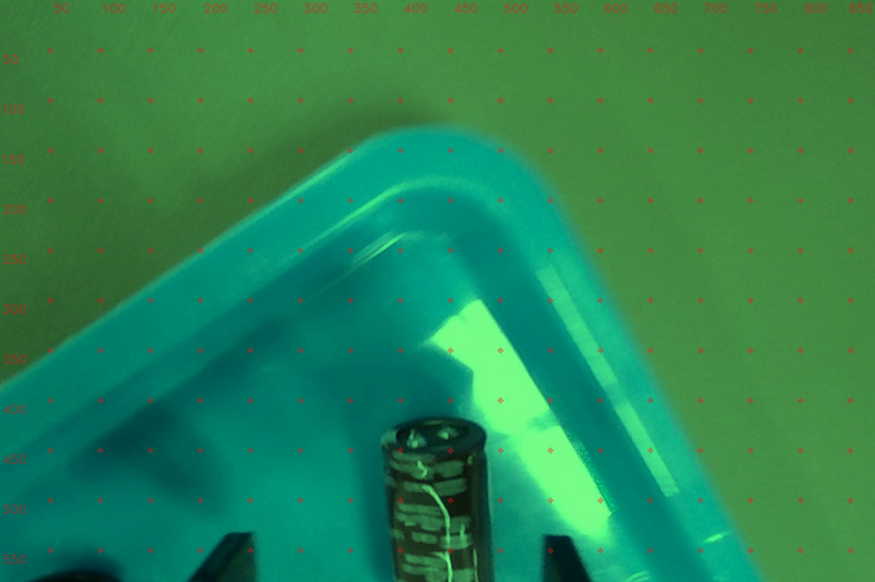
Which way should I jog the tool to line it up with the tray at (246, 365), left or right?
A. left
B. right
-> A
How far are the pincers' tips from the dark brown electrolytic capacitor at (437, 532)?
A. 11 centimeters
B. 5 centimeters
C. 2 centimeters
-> C
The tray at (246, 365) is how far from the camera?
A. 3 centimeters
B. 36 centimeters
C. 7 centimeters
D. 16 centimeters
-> D
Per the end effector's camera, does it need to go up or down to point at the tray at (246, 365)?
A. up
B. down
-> A
